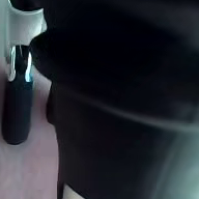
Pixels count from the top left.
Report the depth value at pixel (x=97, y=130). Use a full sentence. Measured from the camera, pixel (x=97, y=130) is 5.8 centimeters away.
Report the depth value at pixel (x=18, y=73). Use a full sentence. Measured from the camera, pixel (x=18, y=73) is 13.5 centimeters away.
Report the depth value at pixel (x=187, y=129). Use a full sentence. Measured from the camera, pixel (x=187, y=129) is 5.5 centimeters away.
